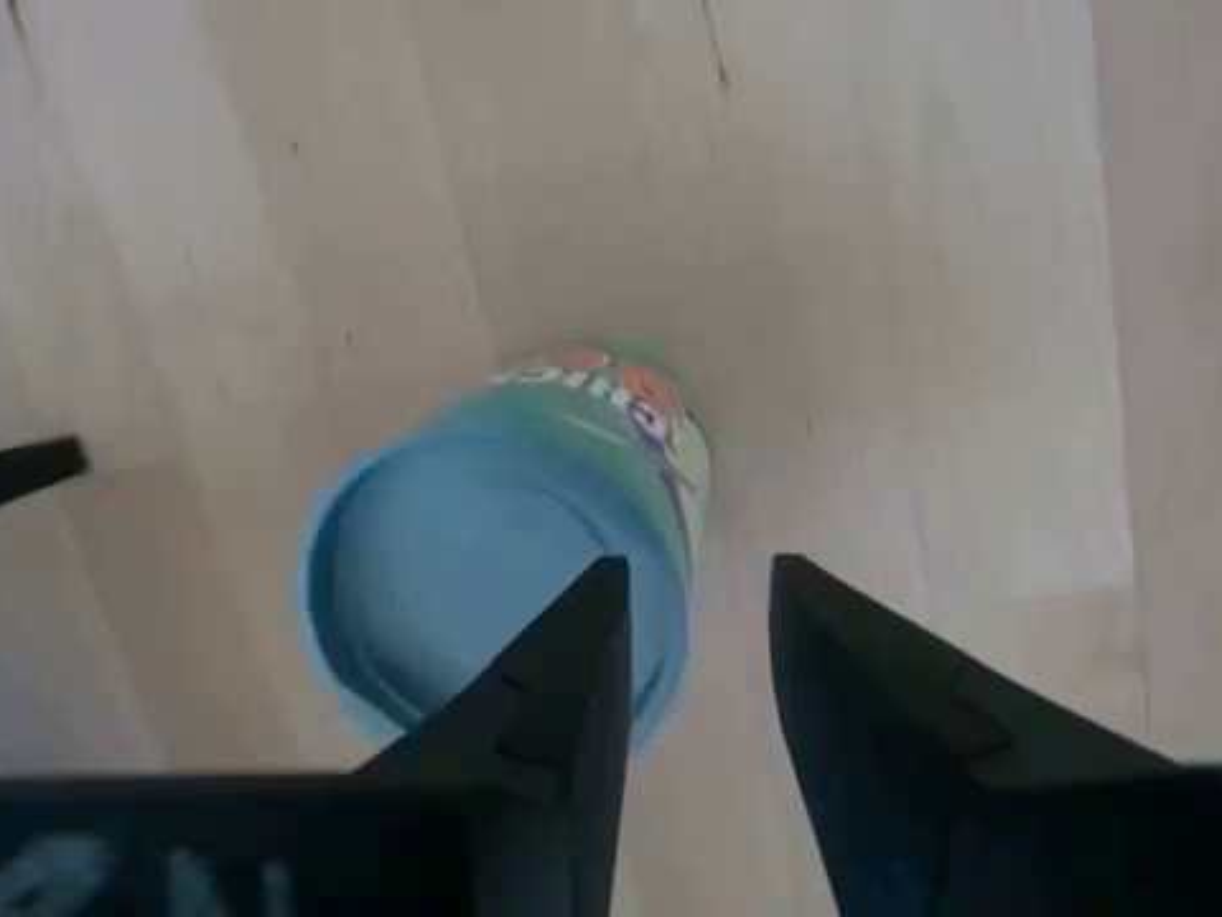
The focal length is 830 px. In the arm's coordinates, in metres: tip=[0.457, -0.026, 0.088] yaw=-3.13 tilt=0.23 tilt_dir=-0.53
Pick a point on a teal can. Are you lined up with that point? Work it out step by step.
Teal can: pixel (548, 480)
Going straight down, the gripper lands at: (740, 437)
Offset right in the picture ≈ -0.026 m
Offset up in the picture ≈ 0.009 m (measured parallel to the ground, though from here the point appears below the landing spot)
Picture right, in the arm's axes = (cos(yaw), sin(yaw)) = (cos(-3.13), sin(-3.13)) = (-1.000, -0.012)
Picture up, in the arm's axes = (-sin(yaw), cos(yaw)) = (0.012, -1.000)
Move = offset right × picture right + offset up × picture up = -0.026 × (-1.000, -0.012) + 0.009 × (0.012, -1.000) = (0.026, -0.009) m
Goal = tip + move = (0.457, -0.026) + (0.026, -0.009) = (0.483, -0.035) m
Length of the move = √(0.026² + (-0.009)²) = 0.028 m
Lined up (within 0.02 m)? 0.028 ≥ 0.02, so no
